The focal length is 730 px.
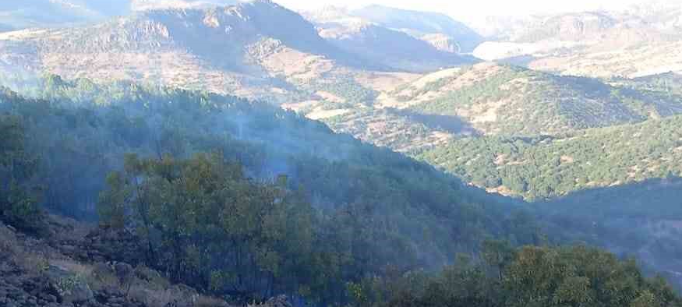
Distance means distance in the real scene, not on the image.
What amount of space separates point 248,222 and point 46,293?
35.8 ft

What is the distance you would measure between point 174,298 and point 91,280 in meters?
1.99

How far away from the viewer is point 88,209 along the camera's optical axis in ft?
151

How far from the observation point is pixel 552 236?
7499 centimetres

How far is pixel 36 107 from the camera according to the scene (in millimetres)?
60031

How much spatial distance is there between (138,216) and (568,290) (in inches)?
546

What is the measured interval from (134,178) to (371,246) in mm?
14084

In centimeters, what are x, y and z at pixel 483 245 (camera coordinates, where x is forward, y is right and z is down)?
(2189, 406, 267)

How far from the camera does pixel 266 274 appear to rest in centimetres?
2656

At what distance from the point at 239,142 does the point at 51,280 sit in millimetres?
65124

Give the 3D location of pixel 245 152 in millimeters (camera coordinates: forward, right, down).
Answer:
(71880, -9539, -109)

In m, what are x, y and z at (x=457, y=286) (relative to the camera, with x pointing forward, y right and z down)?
(19.69, 2.99, 3.50)

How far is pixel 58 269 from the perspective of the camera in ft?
50.0

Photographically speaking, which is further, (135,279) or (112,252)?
(112,252)

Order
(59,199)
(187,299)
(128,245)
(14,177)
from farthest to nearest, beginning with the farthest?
(59,199)
(14,177)
(128,245)
(187,299)

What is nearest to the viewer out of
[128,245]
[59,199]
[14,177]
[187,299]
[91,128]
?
[187,299]

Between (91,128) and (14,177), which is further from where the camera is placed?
(91,128)

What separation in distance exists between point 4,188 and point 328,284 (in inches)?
489

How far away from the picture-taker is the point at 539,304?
720 inches

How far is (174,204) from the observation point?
76.2 ft

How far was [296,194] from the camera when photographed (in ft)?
103

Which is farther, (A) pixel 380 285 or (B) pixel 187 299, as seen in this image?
(A) pixel 380 285

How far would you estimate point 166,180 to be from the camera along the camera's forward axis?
78.3ft
